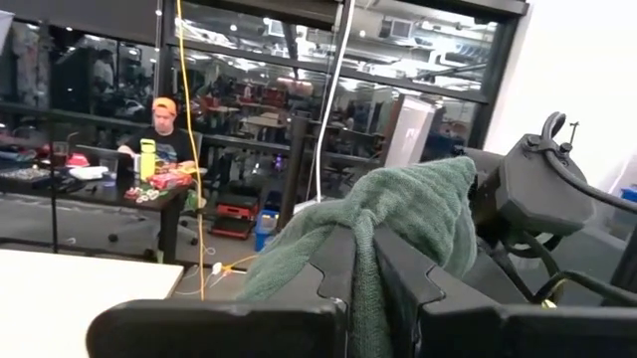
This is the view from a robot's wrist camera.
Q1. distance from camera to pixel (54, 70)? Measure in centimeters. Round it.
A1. 321 cm

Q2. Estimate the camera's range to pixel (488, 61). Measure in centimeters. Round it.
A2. 346 cm

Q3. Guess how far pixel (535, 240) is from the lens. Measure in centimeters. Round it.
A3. 26 cm

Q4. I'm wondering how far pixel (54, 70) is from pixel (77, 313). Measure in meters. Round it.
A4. 3.58 m

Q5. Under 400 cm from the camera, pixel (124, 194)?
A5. Yes

